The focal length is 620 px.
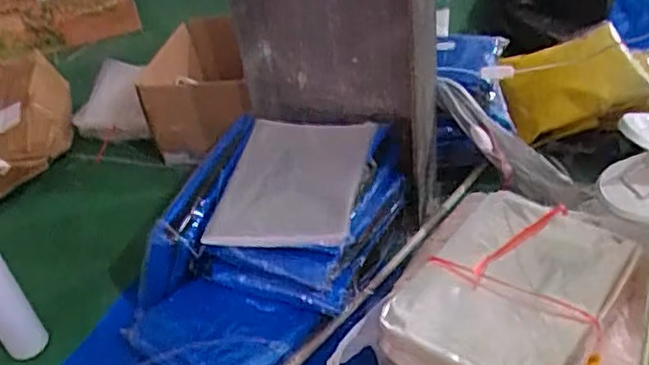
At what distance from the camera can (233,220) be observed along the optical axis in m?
0.919

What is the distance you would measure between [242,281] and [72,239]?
48.7cm

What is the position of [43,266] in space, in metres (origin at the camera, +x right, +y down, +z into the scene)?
(-0.557, 0.167, 1.235)

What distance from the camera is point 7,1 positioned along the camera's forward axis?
2048 millimetres

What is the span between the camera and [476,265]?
82.3cm

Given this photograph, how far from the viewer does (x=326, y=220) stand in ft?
3.010

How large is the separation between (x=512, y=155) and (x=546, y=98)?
250mm

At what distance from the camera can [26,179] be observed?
135.5 cm

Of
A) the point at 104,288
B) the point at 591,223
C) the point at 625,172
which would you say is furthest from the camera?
the point at 104,288

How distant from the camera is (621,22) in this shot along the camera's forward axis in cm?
173.8

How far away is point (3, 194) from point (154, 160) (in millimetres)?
336

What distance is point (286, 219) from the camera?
3.065 feet

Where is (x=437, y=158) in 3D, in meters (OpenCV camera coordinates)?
(0.229, -0.049, 1.263)

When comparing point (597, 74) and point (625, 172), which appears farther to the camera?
point (597, 74)

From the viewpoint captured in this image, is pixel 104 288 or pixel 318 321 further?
pixel 104 288

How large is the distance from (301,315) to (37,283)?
0.566m

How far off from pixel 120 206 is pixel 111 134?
0.205 meters

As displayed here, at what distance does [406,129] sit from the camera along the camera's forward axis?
3.631 feet

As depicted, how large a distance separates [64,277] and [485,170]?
85.4cm

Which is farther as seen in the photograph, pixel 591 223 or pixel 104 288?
pixel 104 288

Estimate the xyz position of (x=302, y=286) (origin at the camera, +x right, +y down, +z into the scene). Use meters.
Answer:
(-0.033, 0.157, 0.936)

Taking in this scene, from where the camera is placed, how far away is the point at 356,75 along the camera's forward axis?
3.901 feet

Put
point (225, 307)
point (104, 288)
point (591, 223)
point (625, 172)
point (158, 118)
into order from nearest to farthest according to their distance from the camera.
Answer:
point (625, 172), point (591, 223), point (225, 307), point (104, 288), point (158, 118)
